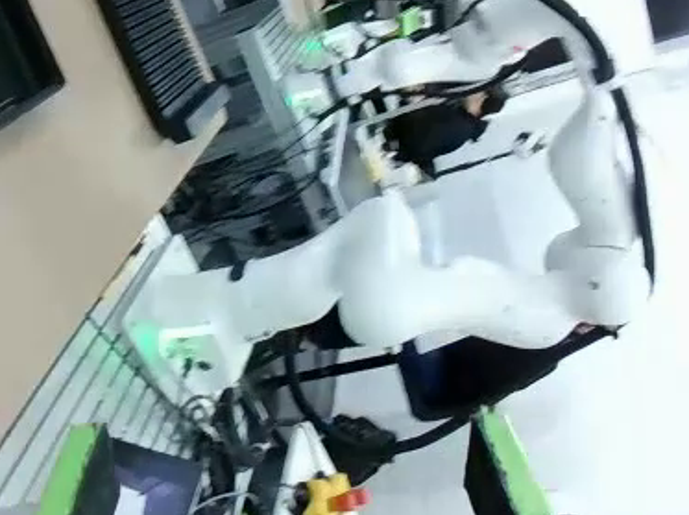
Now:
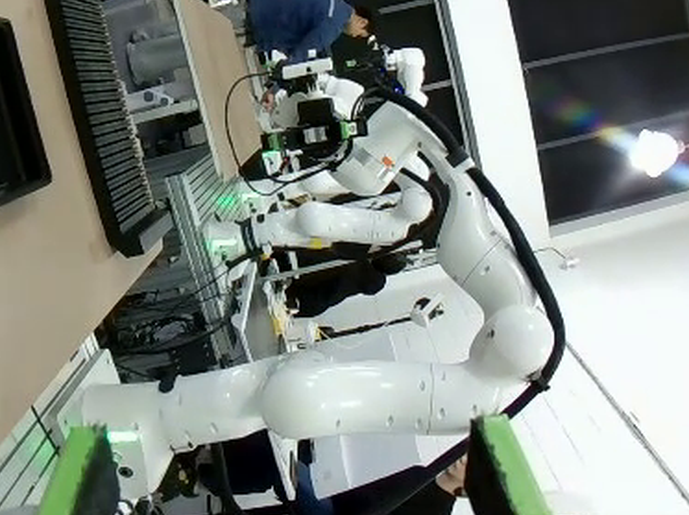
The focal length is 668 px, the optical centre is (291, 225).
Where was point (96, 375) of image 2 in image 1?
[167, 265]
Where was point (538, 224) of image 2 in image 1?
[641, 43]
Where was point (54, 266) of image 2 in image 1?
[86, 173]
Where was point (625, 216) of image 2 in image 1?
out of view
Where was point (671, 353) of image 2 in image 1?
out of view
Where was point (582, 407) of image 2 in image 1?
out of view
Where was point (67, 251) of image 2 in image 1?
[102, 152]
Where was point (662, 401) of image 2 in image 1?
out of view
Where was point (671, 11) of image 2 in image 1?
out of view
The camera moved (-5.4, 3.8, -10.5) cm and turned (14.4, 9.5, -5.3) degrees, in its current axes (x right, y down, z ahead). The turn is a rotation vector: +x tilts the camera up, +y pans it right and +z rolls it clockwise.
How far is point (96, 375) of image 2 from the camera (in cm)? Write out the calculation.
In image 1: (167, 265)
Lens distortion: too large to triangulate
Estimated depth ≈ 105.9 cm
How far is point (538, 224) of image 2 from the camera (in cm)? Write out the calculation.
In image 1: (641, 43)
Lens distortion: too large to triangulate
Estimated depth ≈ 514.7 cm
